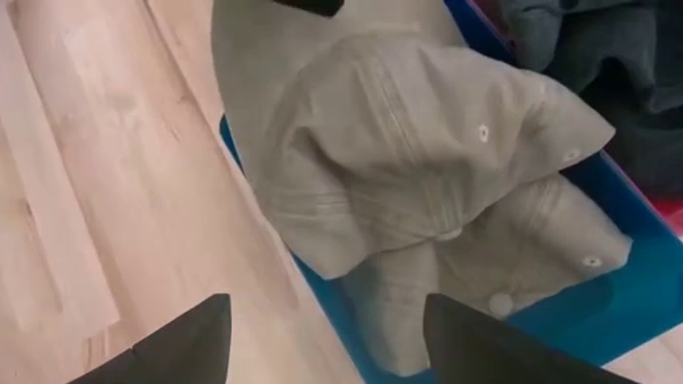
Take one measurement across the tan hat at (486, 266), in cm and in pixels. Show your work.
Actual span ~ 15.7 cm
Opposite edges: (362, 331), (599, 208)
Span in pixels = sqrt((599 - 362)**2 + (331 - 208)**2) = 267 px
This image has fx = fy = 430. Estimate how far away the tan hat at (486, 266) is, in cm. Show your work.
Depth = focal length * actual span / span in pixels = 430 * 15.7 / 267 = 25.3 cm
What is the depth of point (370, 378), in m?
0.247
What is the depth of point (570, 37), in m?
0.217
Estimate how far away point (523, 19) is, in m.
0.206
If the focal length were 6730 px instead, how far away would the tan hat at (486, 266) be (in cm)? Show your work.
Depth = focal length * actual span / span in pixels = 6730 * 15.7 / 267 = 395.7 cm
